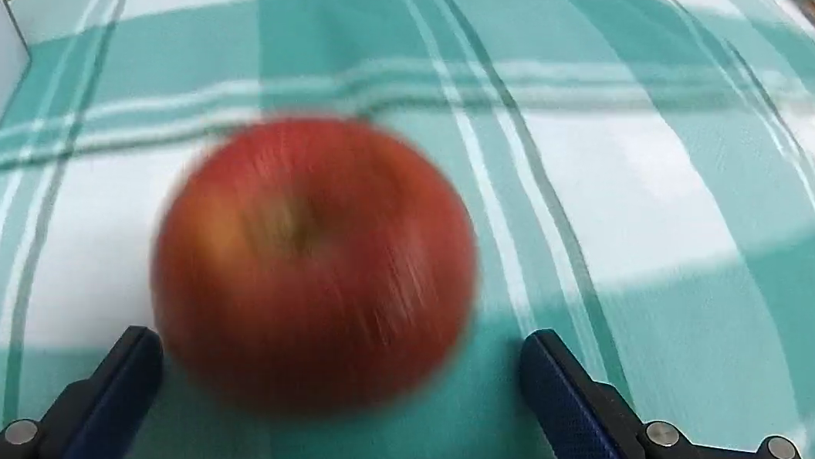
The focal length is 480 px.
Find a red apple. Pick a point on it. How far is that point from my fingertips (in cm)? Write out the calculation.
Where the fingertips would meet: at (337, 325), depth ≈ 13.1 cm
Red apple: at (312, 262), depth ≈ 7.6 cm
Ahead = object depth − fingertip depth = 7.6 − 13.1 = -5.5 cm
Right of the fingertips ≈ -0.4 cm
Down from the fingertips ≈ -2.5 cm
Distance = √(ahead² + right² + down²) = √((-5.5)² + (-0.4)² + (-2.5)²) = 6.1 cm
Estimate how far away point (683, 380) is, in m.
0.105
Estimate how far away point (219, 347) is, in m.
0.076
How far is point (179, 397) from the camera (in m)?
0.111
